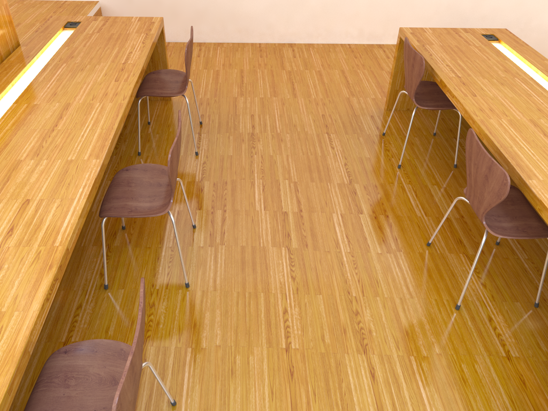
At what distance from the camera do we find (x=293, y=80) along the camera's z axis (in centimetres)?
399

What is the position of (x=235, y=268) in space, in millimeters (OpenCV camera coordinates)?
(-184, 298, 2246)

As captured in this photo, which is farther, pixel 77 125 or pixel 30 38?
pixel 30 38

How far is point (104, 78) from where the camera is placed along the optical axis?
2.45m

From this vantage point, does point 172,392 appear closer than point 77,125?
Yes

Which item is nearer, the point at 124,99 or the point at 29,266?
the point at 29,266

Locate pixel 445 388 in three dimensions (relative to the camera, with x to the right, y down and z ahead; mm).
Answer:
(646, 688, 1786)

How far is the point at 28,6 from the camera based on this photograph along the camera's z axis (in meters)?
4.17

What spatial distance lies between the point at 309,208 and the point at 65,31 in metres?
1.97

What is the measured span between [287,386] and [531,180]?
1.22m

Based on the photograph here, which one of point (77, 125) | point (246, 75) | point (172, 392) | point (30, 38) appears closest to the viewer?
point (172, 392)

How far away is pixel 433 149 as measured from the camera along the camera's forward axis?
3.17 meters

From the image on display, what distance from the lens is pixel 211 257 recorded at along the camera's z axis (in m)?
2.30

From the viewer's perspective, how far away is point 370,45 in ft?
15.5

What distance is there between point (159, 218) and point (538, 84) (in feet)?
7.06

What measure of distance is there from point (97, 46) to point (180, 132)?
1.31 m

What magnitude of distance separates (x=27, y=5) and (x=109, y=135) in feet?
9.91

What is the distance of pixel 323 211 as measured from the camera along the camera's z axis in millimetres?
2607

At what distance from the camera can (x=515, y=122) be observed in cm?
220

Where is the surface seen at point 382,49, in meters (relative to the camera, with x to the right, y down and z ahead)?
(1.06, -1.52, 4.63)

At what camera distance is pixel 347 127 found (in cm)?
337

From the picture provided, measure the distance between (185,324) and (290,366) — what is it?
1.56ft

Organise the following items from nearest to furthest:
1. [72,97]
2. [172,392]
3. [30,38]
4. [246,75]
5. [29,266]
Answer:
[29,266], [172,392], [72,97], [30,38], [246,75]
